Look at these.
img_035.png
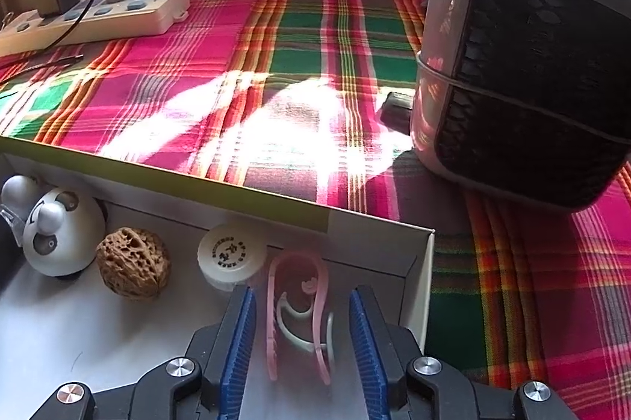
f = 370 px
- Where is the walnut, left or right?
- left
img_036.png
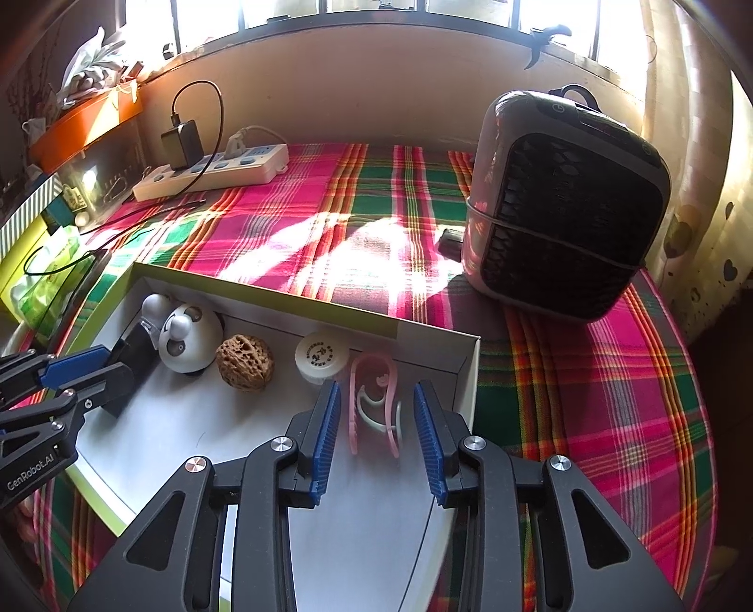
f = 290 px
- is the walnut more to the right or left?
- left
